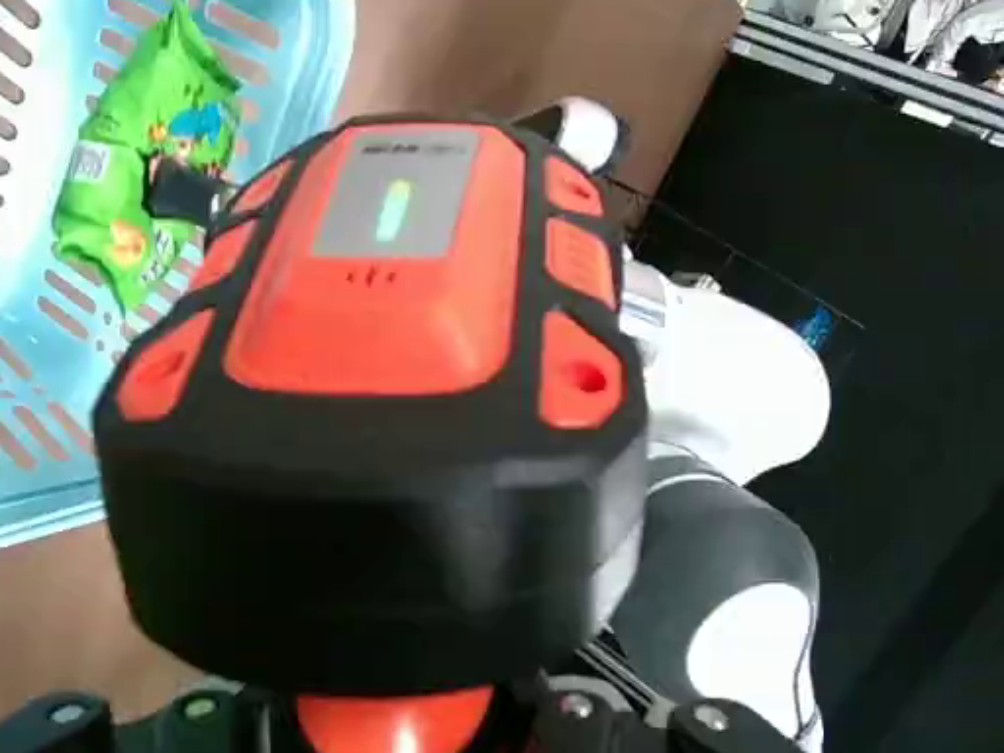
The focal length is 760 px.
| the orange-and-black barcode scanner at pixel (373, 451) depth | 7.1 centimetres |
| gripper opening for the orange-and-black barcode scanner at pixel (373, 451) | 5.7 centimetres |
